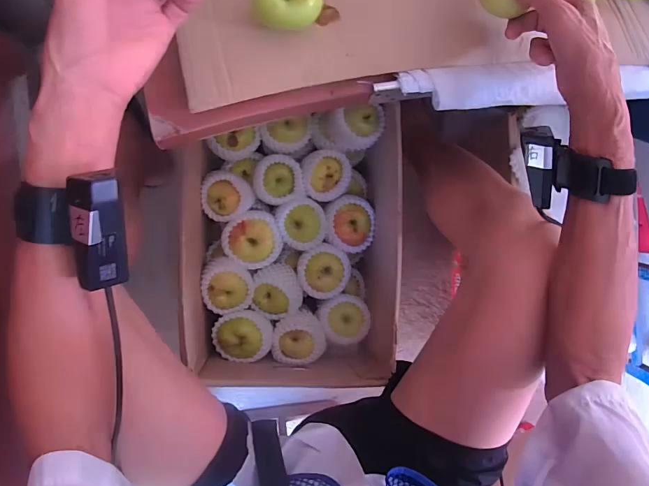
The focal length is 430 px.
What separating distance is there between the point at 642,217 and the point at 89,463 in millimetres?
1023

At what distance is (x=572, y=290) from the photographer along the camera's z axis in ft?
1.025

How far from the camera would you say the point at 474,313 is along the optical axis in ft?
1.338

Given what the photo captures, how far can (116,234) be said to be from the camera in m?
0.221

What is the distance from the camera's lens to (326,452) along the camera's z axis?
437 millimetres

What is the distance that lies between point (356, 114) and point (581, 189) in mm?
330

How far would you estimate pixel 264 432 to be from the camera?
1.538ft

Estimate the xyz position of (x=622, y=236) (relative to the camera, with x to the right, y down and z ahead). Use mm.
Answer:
(237, -13, 284)

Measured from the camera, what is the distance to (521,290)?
0.363m

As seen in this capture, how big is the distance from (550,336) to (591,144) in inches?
6.71

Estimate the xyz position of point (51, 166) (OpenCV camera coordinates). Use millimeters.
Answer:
(-161, -51, 216)

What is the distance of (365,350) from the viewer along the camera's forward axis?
2.058 ft

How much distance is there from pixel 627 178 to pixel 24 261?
43.5 centimetres

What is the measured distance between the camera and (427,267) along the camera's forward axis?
79.7 centimetres

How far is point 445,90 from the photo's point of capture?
361 mm

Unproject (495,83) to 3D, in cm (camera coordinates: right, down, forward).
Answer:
(16.2, -15.6, 36.9)
